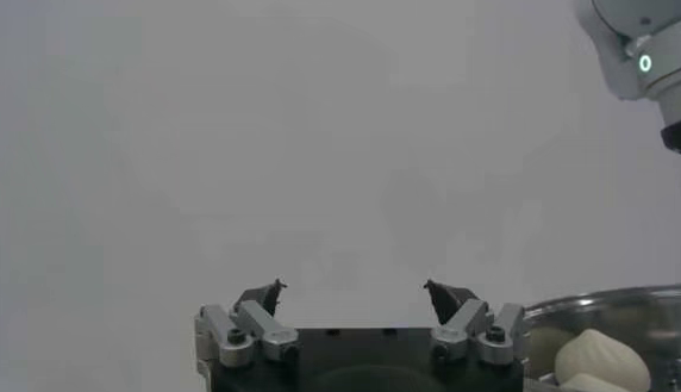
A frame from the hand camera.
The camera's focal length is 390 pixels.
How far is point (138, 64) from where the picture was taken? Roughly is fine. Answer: 606 millimeters
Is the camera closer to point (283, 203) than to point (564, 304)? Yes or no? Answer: no
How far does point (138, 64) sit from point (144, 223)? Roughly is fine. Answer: 248 millimeters
